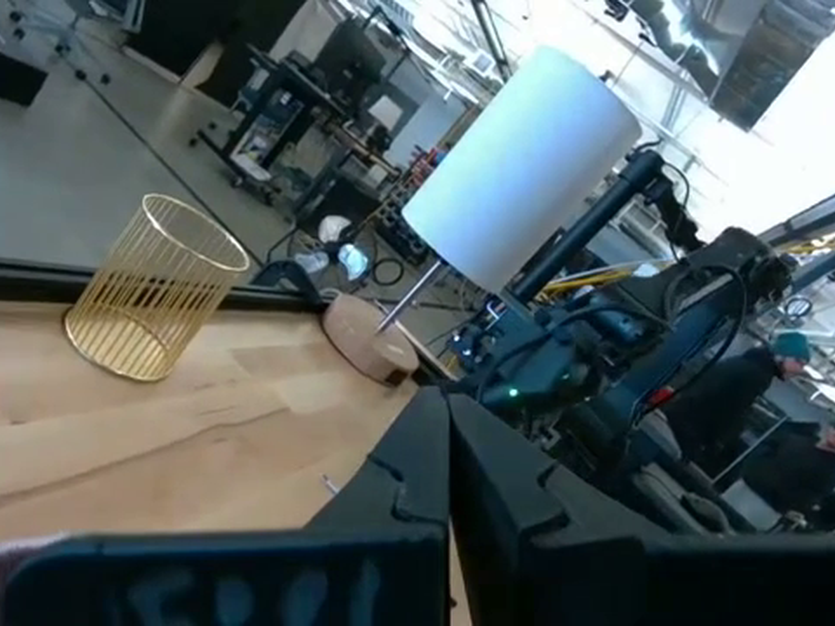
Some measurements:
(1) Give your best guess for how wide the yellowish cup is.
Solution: I'd estimate 73 mm.
